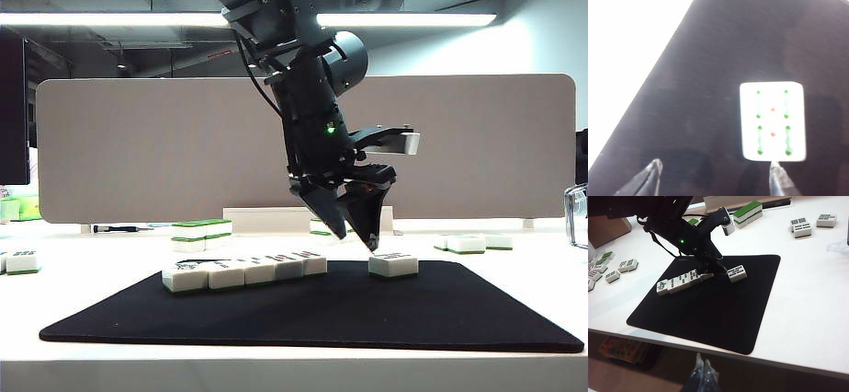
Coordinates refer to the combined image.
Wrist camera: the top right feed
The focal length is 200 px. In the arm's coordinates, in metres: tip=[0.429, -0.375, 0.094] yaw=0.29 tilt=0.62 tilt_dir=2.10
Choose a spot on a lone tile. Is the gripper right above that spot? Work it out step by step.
Lone tile: at (773, 121)
Spot straight below the gripper: (730, 151)
Error right in the picture ≈ 0.029 m
Error up in the picture ≈ 0.023 m
Picture right, in the arm's axes = (cos(yaw), sin(yaw)) = (cos(0.29), sin(0.29)) = (0.958, 0.286)
Picture up, in the arm's axes = (-sin(yaw), cos(yaw)) = (-0.286, 0.958)
Move = error right × picture right + error up × picture up = 0.029 × (0.958, 0.286) + 0.023 × (-0.286, 0.958) = (0.021, 0.030) m
Target = tip + move = (0.429, -0.375) + (0.021, 0.030) = (0.450, -0.345) m
Length of the move = √(0.021² + 0.030²) = 0.037 m
Lined up (within 0.02 m)? 0.037 ≥ 0.02, so no
